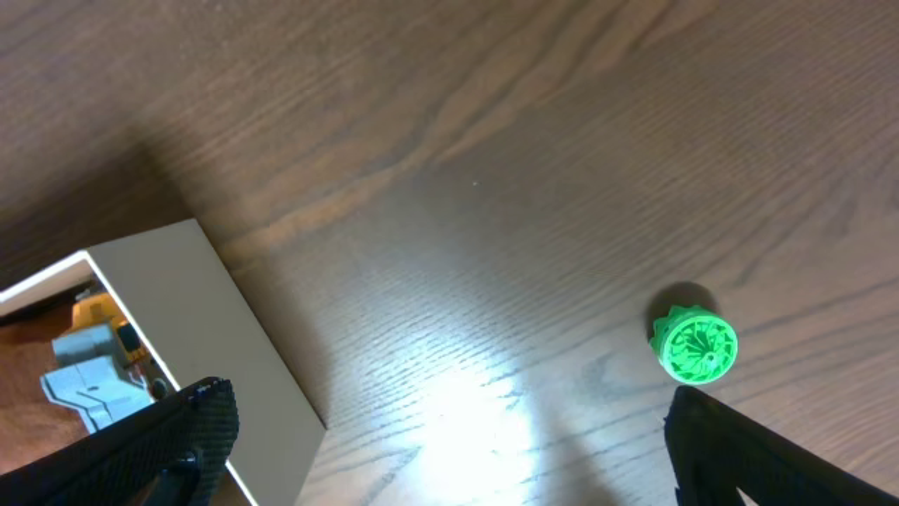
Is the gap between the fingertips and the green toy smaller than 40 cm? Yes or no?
Yes
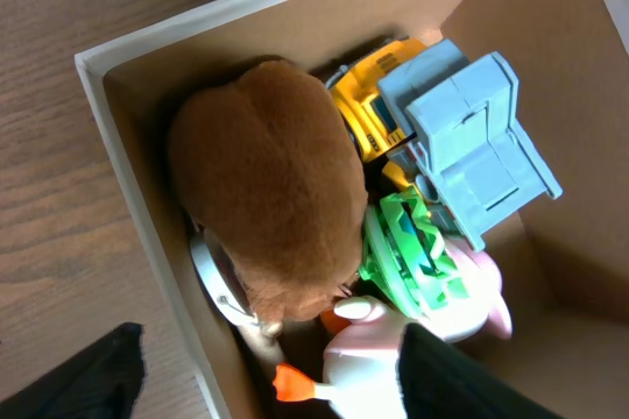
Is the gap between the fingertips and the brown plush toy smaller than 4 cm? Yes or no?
No
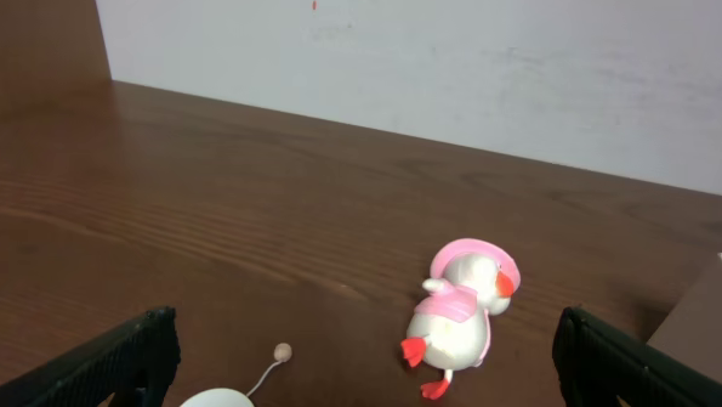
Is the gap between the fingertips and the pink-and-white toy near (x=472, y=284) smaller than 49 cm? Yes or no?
Yes
